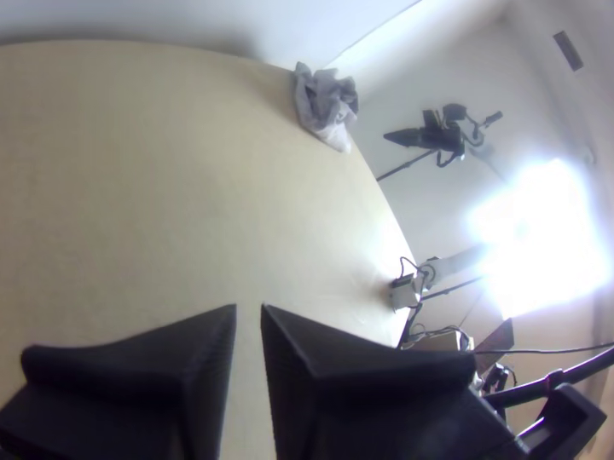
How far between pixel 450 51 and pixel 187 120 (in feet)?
5.689

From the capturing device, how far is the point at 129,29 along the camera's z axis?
41.2 centimetres

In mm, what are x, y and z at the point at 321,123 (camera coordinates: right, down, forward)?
(40, -251, 664)

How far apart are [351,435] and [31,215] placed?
0.289m

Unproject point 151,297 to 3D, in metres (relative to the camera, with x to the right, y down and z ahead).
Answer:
(-0.148, 0.066, 0.249)

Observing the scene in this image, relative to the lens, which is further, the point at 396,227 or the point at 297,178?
the point at 396,227

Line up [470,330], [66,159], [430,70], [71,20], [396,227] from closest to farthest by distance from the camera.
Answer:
[66,159] < [71,20] < [396,227] < [430,70] < [470,330]

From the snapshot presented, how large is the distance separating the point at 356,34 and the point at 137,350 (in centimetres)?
121.3

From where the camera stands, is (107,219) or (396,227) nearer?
(107,219)

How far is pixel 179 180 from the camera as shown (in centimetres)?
33.1

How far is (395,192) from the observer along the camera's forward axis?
1602 mm

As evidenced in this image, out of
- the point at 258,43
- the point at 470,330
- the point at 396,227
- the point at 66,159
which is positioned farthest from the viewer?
the point at 470,330

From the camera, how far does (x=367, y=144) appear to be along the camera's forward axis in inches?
65.05

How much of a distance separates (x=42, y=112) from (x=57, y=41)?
154 millimetres

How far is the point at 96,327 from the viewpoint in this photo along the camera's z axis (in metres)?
0.195

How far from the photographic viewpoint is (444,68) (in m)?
1.440

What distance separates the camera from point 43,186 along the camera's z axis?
19.1cm

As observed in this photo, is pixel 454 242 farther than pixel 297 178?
Yes

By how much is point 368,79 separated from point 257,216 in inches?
56.72

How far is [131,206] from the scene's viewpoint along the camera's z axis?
0.267 m

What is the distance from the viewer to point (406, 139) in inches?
27.45

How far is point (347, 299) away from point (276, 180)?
24.6 cm

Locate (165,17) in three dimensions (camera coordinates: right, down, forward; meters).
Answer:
(-0.270, -0.457, 0.447)
